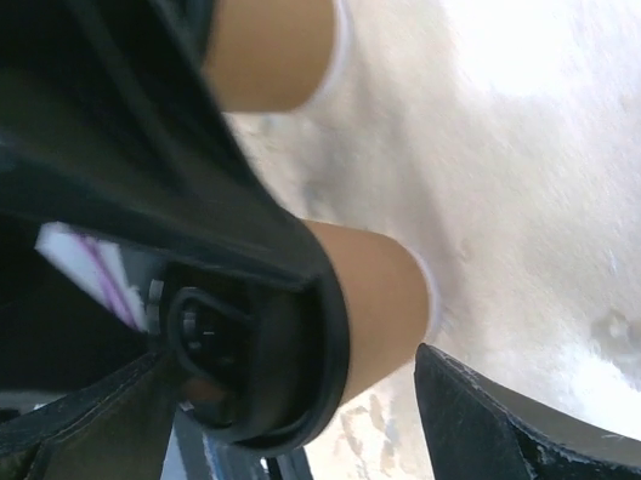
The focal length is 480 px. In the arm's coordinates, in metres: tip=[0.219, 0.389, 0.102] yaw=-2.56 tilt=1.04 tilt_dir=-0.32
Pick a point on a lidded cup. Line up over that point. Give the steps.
Lidded cup: pixel (375, 315)
Spot straight below the gripper: (295, 355)
Offset right in the image ≈ 0.007 m
Offset up in the image ≈ 0.009 m
Image right, in the arm's axes = (cos(yaw), sin(yaw)) = (cos(-2.56), sin(-2.56)) = (-0.836, -0.549)
Image up, in the arm's axes = (-sin(yaw), cos(yaw)) = (0.549, -0.836)
Move = offset right × image right + offset up × image up = 0.007 × (-0.836, -0.549) + 0.009 × (0.549, -0.836) = (-0.001, -0.011) m
Goal = tip + move = (0.219, 0.389) + (-0.001, -0.011) = (0.218, 0.378) m
Length of the move = √((-0.001)² + (-0.011)²) = 0.011 m
Lined up already (within 0.02 m)? 0.011 < 0.02, so yes
